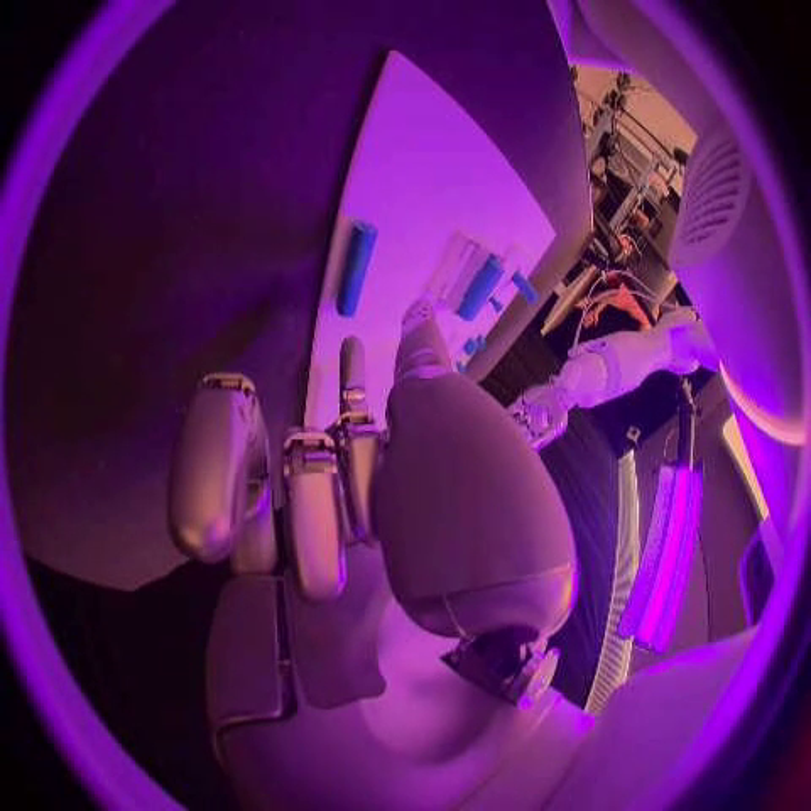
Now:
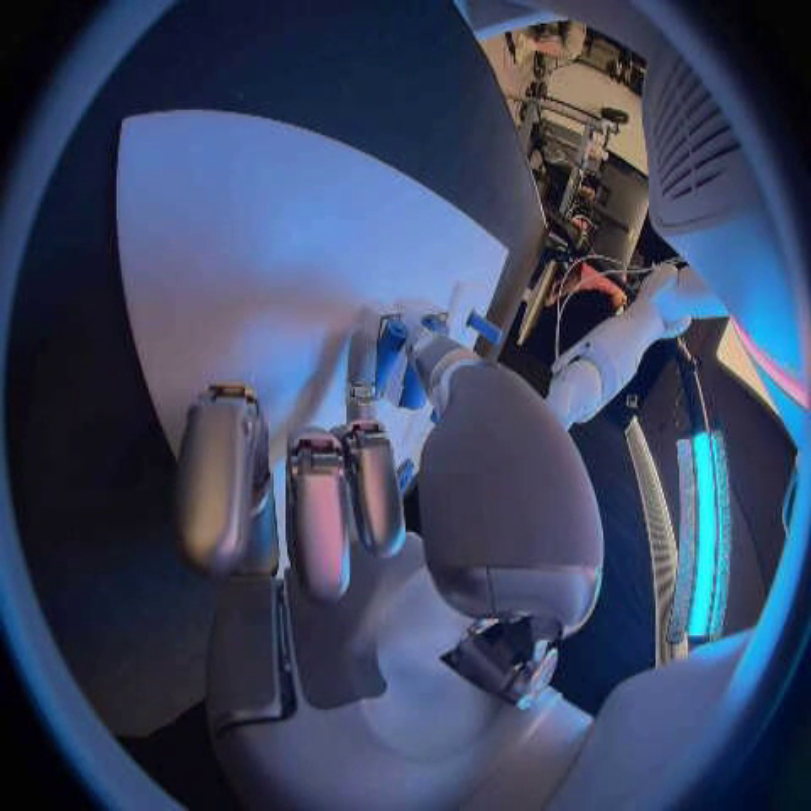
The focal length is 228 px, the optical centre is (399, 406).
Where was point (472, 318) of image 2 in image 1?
[515, 276]
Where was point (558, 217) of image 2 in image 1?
[605, 227]
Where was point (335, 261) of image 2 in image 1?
[455, 186]
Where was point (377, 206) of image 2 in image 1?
[485, 165]
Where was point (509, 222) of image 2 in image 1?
[561, 211]
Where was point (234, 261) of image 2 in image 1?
[412, 156]
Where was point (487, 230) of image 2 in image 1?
[543, 210]
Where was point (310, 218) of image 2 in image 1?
[453, 155]
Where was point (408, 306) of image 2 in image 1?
[480, 239]
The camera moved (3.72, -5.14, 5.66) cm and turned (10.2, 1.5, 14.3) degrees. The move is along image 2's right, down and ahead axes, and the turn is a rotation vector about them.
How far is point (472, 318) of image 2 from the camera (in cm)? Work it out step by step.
In image 1: (515, 276)
Lens distortion: too large to triangulate
Estimated depth ≈ 24.7 cm
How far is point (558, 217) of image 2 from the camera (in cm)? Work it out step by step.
In image 1: (605, 227)
Lens distortion: too large to triangulate
Estimated depth ≈ 42.3 cm
